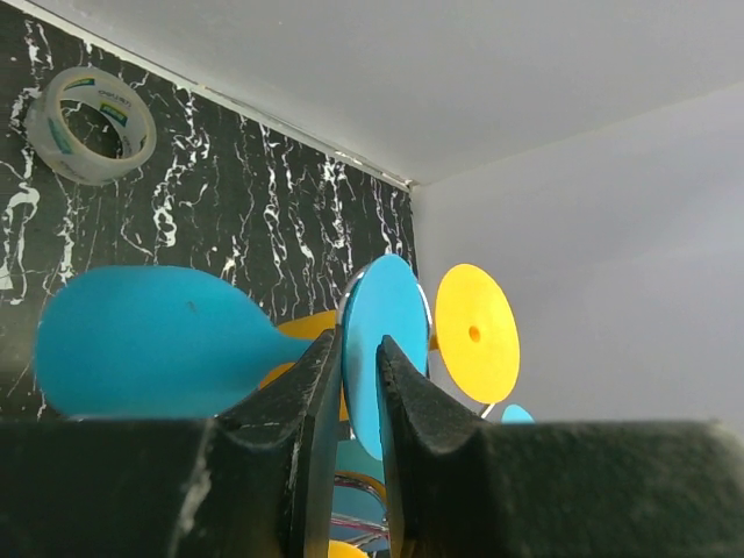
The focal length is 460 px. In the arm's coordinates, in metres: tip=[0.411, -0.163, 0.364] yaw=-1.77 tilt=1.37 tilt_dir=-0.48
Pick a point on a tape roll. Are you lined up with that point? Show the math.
Tape roll: pixel (94, 87)
Going straight down, the gripper lands at: (348, 341)
Offset right in the image ≈ -0.002 m
Offset up in the image ≈ 0.278 m
Image right, in the arm's axes = (cos(yaw), sin(yaw)) = (cos(-1.77), sin(-1.77)) = (-0.198, -0.980)
Image up, in the arm's axes = (-sin(yaw), cos(yaw)) = (0.980, -0.198)
Move = offset right × image right + offset up × image up = -0.002 × (-0.198, -0.980) + 0.278 × (0.980, -0.198) = (0.273, -0.053) m
Goal = tip + move = (0.411, -0.163) + (0.273, -0.053) = (0.684, -0.216) m
Length of the move = √(0.273² + (-0.053)²) = 0.278 m
Lined up (within 0.02 m)? 0.278 ≥ 0.02, so no
